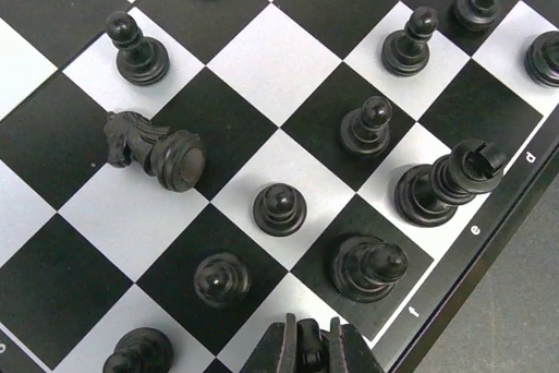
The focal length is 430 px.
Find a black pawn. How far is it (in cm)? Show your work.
Position in the image: (142, 57)
Edge pixels: (105, 23), (160, 78)
Apparent span = √((160 - 105)² + (78 - 23)²) = 78 px
Actual span ≈ 2.2 cm
Depth = focal length · actual span / apparent span = 430 · 2.2 / 78 = 12.1 cm
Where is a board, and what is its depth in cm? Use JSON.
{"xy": [82, 253], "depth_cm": 12.2}
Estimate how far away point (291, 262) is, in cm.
12.6
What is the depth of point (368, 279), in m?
0.108
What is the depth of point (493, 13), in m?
0.144
